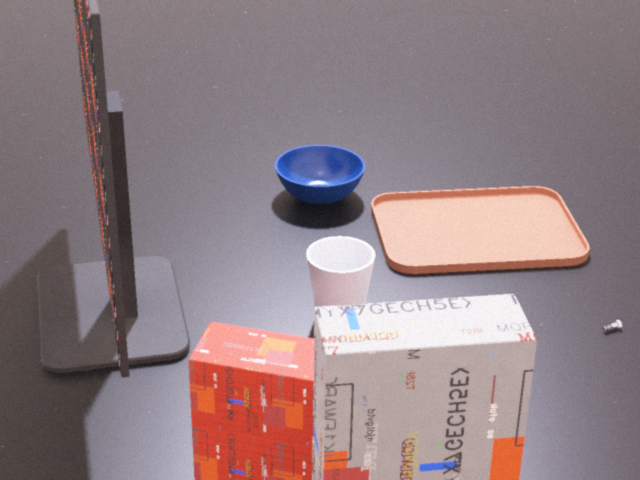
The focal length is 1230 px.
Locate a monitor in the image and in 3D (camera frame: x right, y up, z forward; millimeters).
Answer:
[84,285], at (-292, -56, 1530)

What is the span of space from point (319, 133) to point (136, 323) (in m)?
0.581

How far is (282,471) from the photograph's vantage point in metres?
1.097

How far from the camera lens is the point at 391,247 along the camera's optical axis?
1632 mm

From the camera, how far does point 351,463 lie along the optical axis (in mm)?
928

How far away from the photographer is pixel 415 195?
1.747 m

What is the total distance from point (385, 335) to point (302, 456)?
0.762 ft

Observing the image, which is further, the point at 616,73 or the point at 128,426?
the point at 616,73

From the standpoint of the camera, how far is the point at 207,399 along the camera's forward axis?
3.534 feet

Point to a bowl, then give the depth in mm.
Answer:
[319, 172], 1790 mm

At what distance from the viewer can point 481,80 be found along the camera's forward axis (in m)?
2.117

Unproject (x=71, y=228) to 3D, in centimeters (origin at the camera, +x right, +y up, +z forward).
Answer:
(-33.7, 1.6, 166.9)

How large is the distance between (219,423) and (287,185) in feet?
2.176

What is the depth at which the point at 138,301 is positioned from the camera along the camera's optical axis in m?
1.502

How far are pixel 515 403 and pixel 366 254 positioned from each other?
565 mm

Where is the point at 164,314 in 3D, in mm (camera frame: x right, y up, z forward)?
(-187, -89, 1478)

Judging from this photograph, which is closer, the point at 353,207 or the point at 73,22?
the point at 353,207

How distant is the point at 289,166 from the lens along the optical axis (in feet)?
5.813
